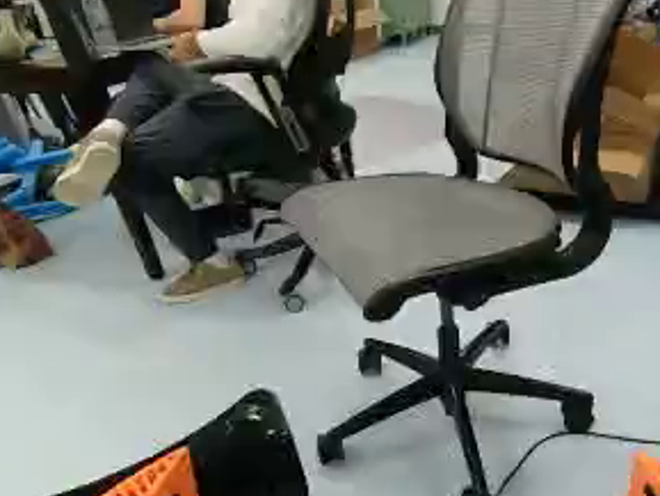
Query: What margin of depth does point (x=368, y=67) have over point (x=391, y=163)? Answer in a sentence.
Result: It's 10.1 feet deeper.
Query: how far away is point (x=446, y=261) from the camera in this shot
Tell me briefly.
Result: Maybe 2.7 feet.
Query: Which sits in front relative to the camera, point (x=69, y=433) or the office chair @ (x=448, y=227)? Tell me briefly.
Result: The office chair @ (x=448, y=227), it seems.
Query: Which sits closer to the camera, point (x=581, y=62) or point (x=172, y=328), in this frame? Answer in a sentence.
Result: Point (x=581, y=62) is closer to the camera.
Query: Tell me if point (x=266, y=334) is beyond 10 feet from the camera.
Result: No.
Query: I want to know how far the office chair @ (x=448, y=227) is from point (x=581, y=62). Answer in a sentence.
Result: It's about 1.1 feet.
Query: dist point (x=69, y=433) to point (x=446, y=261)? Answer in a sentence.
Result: My estimate is 3.9 feet.
